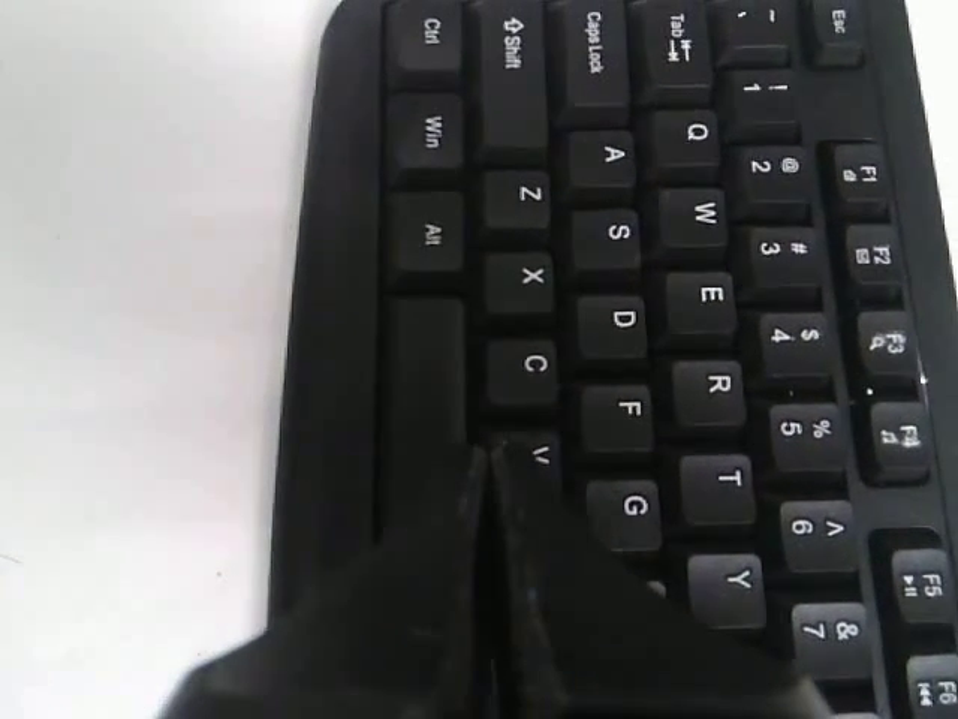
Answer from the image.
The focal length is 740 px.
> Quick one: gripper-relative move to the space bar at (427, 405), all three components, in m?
0.011 m to the left, 0.007 m up, 0.034 m forward
